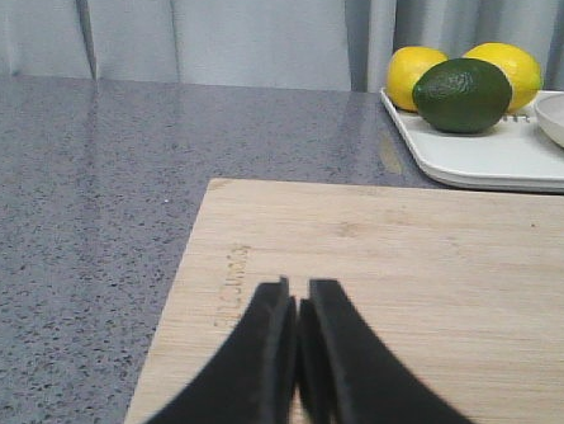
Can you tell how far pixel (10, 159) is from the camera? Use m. 0.449 m.
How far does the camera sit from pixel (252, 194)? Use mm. 367 mm.
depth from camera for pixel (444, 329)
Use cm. 25.3 cm.
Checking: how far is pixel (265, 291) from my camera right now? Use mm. 120 mm.
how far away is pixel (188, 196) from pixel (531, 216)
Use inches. 8.3 in.
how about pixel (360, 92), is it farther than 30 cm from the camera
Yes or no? Yes.
